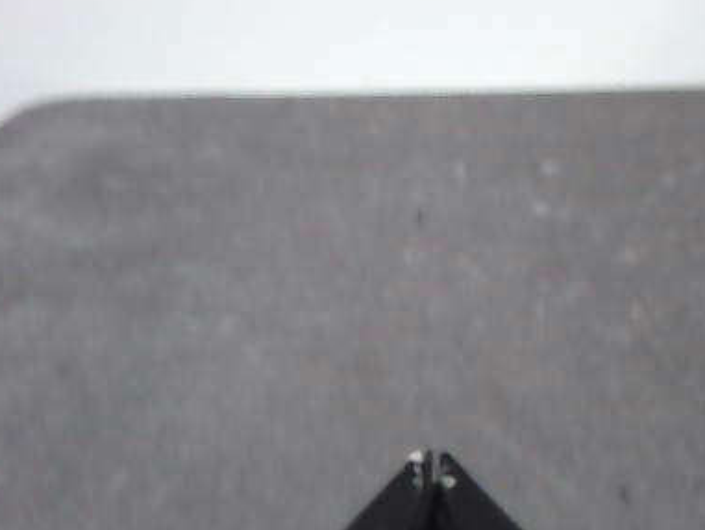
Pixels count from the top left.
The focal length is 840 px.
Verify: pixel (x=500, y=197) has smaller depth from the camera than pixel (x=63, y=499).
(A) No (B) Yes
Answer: A
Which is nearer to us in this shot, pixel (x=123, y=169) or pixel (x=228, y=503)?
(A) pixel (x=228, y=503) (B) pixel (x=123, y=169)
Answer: A
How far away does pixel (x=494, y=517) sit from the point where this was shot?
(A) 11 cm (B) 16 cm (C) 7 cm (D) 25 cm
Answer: A
